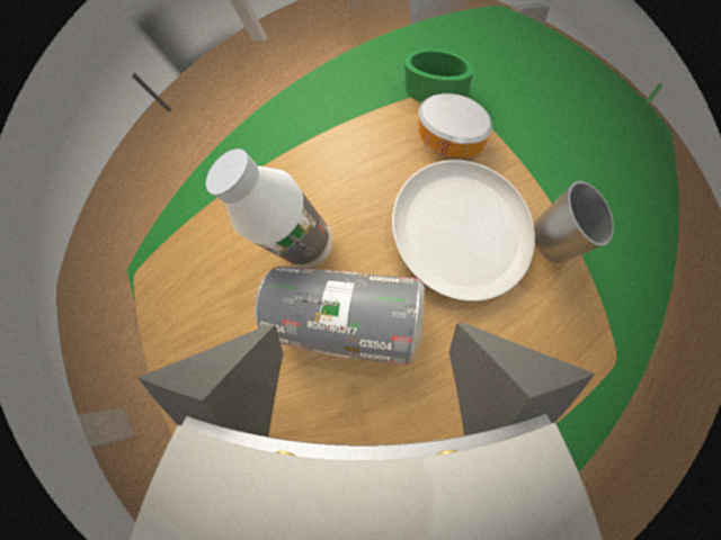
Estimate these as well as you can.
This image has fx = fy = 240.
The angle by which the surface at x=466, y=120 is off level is 0°.
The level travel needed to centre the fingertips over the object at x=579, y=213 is 207 millimeters.
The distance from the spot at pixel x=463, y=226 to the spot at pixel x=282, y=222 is 164 millimeters.
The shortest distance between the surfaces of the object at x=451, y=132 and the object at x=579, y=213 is 96 millimeters.
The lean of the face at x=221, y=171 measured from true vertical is 90°.
